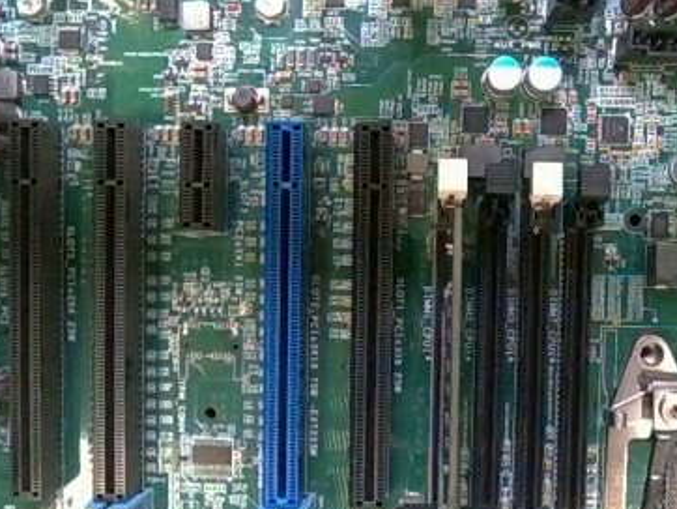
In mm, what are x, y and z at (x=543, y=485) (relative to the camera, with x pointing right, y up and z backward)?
(50, -56, -171)

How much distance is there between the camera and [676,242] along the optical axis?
0.170m

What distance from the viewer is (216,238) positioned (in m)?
0.183

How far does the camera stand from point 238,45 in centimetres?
18.4

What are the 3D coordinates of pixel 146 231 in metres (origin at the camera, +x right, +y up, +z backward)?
(-0.047, 0.005, -0.185)

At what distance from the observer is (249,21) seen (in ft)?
0.604

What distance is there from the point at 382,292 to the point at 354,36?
2.45 inches

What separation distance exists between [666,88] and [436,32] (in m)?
0.057

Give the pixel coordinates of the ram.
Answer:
[451,465]

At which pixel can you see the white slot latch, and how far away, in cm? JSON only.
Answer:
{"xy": [451, 182], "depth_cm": 16.0}

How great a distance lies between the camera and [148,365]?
0.184 meters

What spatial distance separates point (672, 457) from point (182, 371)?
0.121m

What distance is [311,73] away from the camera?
0.598ft

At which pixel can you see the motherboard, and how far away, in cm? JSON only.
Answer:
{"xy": [225, 335], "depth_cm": 18.2}

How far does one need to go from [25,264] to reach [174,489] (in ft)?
0.213

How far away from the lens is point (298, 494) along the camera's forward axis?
169mm

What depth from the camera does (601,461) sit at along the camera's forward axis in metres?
0.171
